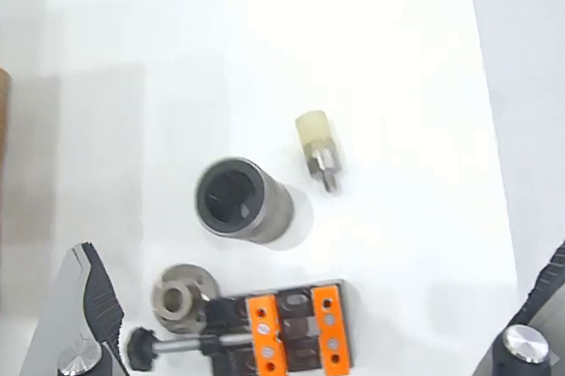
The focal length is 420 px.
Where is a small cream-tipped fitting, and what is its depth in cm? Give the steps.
Location: (321, 149)
Endpoints: (309, 112), (333, 192)
Span in pixels = sqrt((333 - 309)**2 + (192 - 112)**2) = 84 px
Actual span ~ 6.4 cm
Distance from the camera = focal length * actual span / span in pixels = 420 * 6.4 / 84 = 32.0 cm
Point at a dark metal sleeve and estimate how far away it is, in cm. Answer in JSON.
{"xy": [240, 198], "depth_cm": 28.6}
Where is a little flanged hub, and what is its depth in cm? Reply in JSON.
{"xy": [178, 299], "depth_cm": 32.2}
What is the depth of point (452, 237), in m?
0.298
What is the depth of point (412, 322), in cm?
29.6
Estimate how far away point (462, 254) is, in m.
0.295
